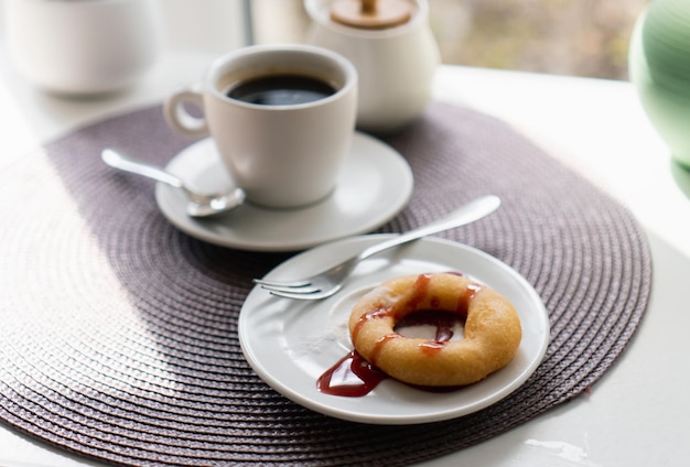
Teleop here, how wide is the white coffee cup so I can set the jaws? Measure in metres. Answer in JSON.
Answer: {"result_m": 0.09}
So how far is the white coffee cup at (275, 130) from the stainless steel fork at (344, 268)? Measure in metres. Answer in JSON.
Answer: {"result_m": 0.09}
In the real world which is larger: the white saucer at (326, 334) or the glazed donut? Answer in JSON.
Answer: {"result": "white saucer"}
